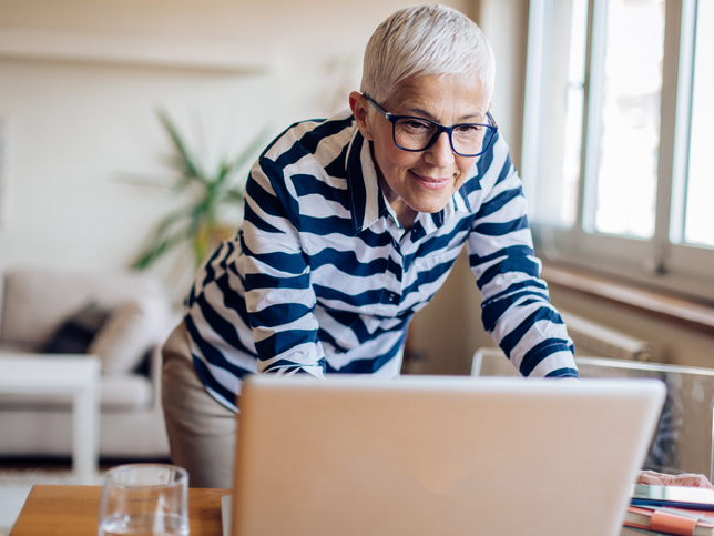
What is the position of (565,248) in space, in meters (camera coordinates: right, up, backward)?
(0.99, 0.09, -3.34)

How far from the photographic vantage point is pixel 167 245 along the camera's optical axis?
4254 millimetres

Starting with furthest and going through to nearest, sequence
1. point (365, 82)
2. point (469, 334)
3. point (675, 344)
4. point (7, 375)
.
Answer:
point (469, 334)
point (7, 375)
point (675, 344)
point (365, 82)

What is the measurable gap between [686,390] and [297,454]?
40.1 inches

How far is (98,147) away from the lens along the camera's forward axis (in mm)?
4248

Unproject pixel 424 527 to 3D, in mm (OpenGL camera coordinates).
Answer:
(61, -234, -641)

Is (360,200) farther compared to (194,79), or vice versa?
(194,79)

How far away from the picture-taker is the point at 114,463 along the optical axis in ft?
11.2

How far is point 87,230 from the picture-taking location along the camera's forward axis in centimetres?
429

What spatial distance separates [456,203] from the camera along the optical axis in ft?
3.92

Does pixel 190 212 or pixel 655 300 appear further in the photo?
pixel 190 212

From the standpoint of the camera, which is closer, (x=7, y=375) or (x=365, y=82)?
(x=365, y=82)

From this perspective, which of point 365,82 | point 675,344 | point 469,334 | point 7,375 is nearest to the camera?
point 365,82

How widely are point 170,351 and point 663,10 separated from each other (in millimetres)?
2086

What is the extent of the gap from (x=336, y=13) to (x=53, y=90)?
5.65 feet

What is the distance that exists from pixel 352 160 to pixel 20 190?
144 inches

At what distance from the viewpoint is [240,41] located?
4232mm

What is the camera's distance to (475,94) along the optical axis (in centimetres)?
97

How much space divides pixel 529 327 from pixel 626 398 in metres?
0.52

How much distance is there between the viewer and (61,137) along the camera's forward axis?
13.9 feet

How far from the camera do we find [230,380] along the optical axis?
144cm

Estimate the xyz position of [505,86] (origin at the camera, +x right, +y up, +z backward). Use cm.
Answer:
(84, 103, -401)

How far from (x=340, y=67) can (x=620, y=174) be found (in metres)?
2.02
